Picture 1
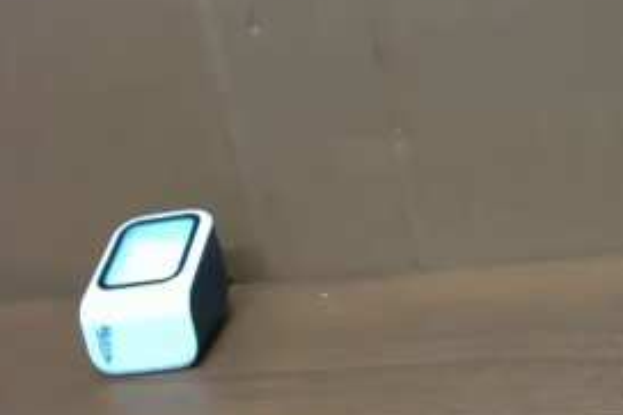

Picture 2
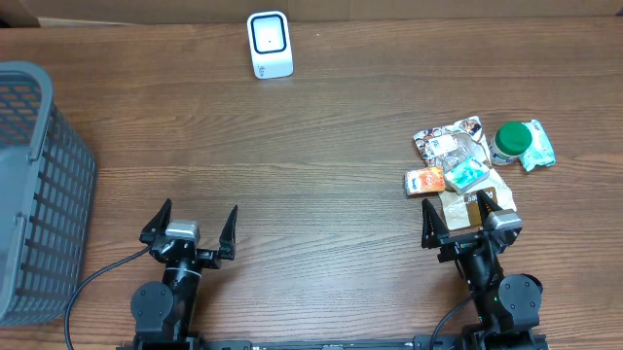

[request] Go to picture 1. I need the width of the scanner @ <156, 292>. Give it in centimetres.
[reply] Somewhere near 11.6 centimeters.
